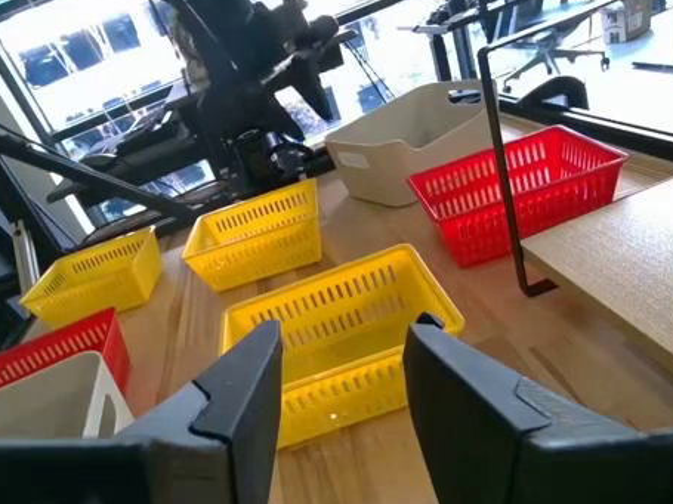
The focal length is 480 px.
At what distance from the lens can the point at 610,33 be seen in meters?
3.648

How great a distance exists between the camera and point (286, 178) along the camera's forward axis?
0.743 metres

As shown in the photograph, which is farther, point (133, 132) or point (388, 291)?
point (133, 132)

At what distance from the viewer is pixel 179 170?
43.34 inches

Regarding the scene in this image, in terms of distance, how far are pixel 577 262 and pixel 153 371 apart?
0.356m

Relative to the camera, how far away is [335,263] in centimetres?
49.8

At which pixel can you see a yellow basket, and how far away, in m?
(335, 330), 0.386 m

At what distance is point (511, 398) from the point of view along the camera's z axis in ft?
0.234

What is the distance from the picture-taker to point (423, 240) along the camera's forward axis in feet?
1.586

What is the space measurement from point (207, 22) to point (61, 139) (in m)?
3.272

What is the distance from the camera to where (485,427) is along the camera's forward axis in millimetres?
71

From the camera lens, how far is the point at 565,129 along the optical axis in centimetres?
45.7

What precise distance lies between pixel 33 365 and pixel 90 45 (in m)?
3.256

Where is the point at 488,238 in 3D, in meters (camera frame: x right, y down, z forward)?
(0.125, -0.011, 0.410)

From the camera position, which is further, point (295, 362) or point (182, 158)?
point (182, 158)

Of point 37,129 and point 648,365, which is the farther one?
point 37,129

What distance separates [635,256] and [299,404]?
0.217 metres

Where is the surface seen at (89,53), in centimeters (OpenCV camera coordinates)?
(-163.1, -131.0, 304.2)
